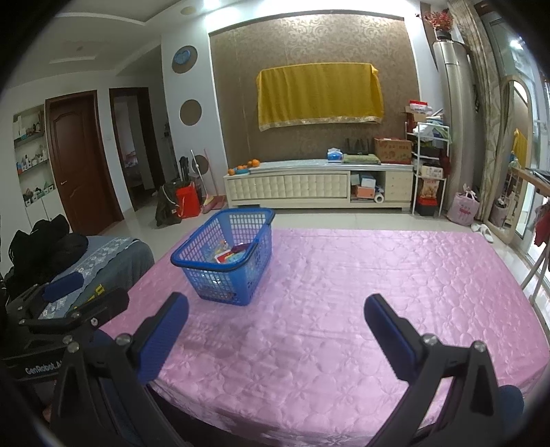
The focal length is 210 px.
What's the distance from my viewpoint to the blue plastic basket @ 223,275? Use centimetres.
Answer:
It's about 37.7 cm away.
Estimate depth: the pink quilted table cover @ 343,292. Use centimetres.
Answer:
Estimated at 43.0 cm.
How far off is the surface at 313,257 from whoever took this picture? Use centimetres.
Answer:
The depth is 56.1 cm.
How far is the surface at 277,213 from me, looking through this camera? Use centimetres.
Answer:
188.8 cm.
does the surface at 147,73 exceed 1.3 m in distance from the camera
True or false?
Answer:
true
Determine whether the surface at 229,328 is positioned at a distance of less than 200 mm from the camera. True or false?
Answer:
false
